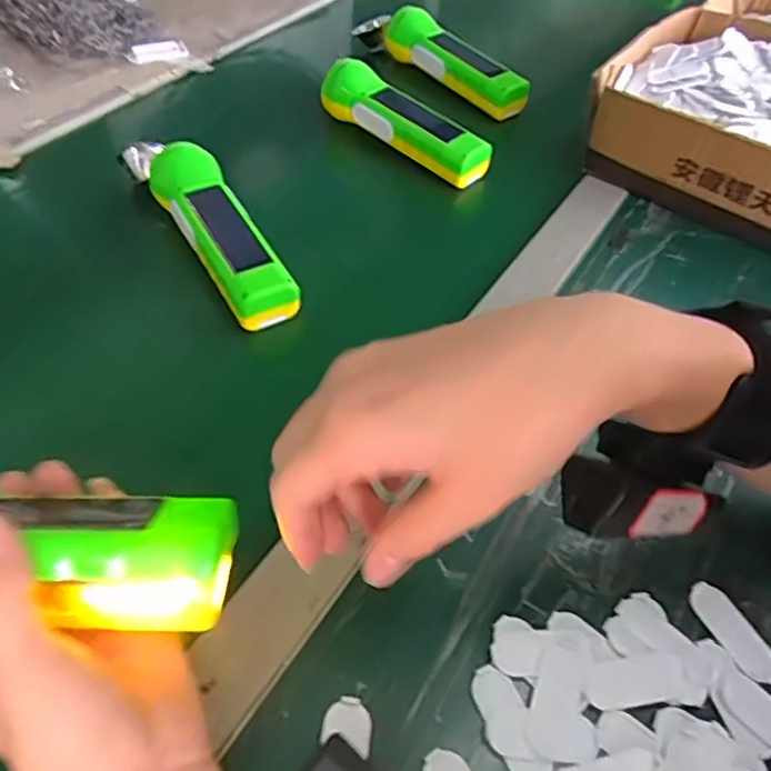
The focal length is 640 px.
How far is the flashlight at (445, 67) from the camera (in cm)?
65.7
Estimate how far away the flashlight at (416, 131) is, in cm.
56.7
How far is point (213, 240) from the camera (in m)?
0.45
